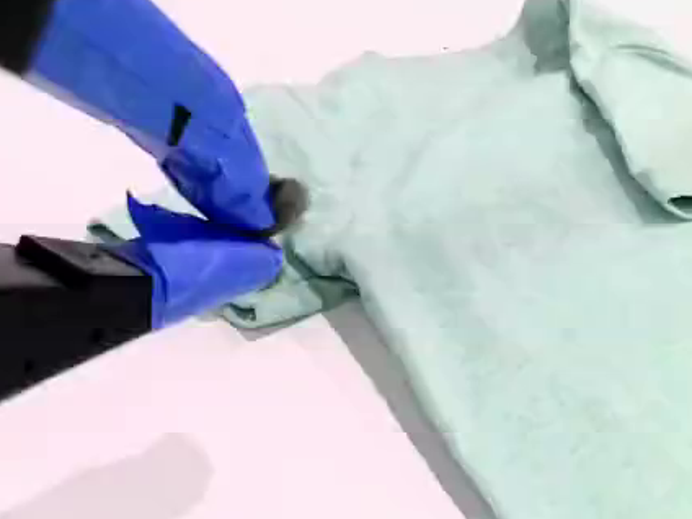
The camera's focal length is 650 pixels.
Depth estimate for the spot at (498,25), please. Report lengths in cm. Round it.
approx. 25 cm
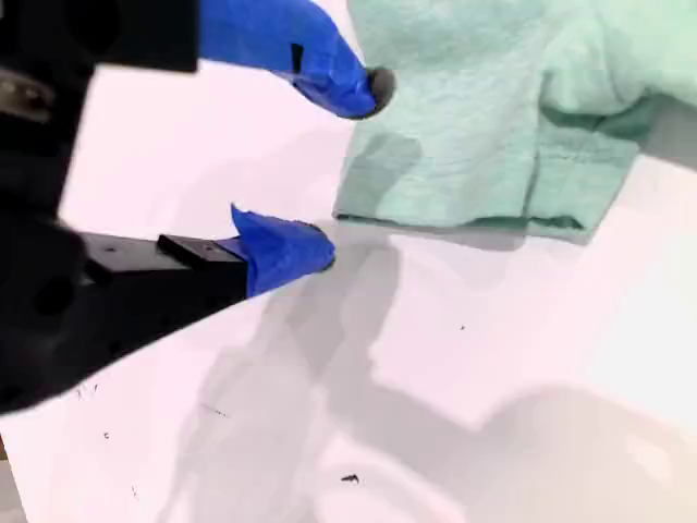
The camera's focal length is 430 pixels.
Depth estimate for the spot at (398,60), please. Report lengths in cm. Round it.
approx. 15 cm
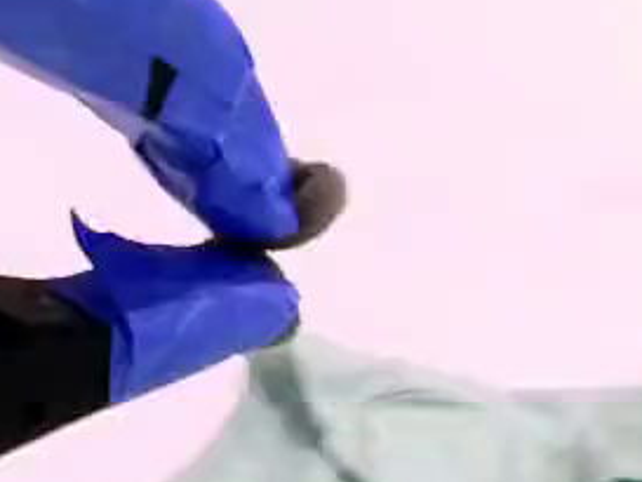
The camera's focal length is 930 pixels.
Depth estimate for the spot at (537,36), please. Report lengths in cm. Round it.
approx. 39 cm
